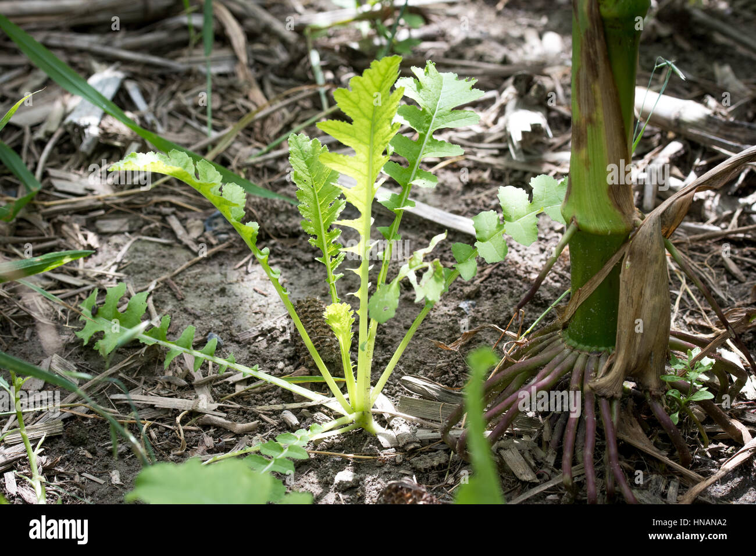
Can you tell whether the dry corn husk at (640, 314) is broader than 1 cm? Return a boolean.
True
What's the depth to the dry corn husk at (640, 314) in centimeters? Round it. Just the number.
38
How far does the narrow green grass leaf at (476, 438) sit from the small weed seedling at (323, 234) in centimeters? Round it. Just the number.
18
How much distance lies between the purple brace root at (572, 424) and the dry corn husk at (640, 314), point to point in centimeters? Round it. Just the number.
6
Is the narrow green grass leaf at (476, 438) nearer to the camera than the purple brace root at (572, 424), or the other way round?
narrow green grass leaf
